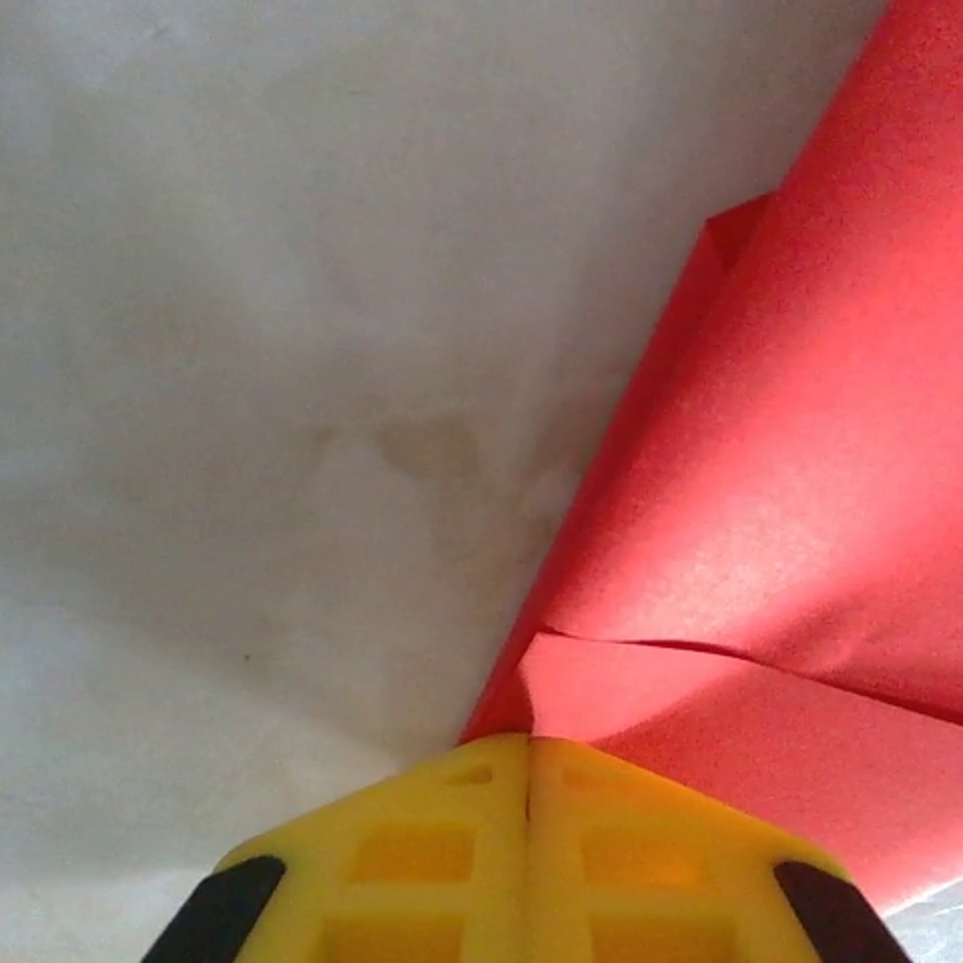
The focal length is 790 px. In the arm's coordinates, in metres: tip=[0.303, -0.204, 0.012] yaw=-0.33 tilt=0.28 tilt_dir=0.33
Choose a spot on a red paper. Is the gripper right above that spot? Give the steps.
Red paper: pixel (897, 402)
Where the gripper would land: (527, 772)
Gap right in the picture ≈ 0.037 m
Gap up in the picture ≈ 0.046 m
Picture right, in the arm's axes = (cos(yaw), sin(yaw)) = (cos(-0.33), sin(-0.33)) = (0.946, -0.324)
Picture up, in the arm's axes = (-sin(yaw), cos(yaw)) = (0.324, 0.946)
Move = gap right * picture right + gap up * picture up = 0.037 * (0.946, -0.324) + 0.046 * (0.324, 0.946) = (0.050, 0.032) m
Target = tip + move = (0.303, -0.204) + (0.050, 0.032) = (0.353, -0.172) m
Length of the move = sqrt(0.050^2 + 0.032^2) = 0.059 m
Lined up (within 0.02 m)? 0.059 >= 0.02, so no
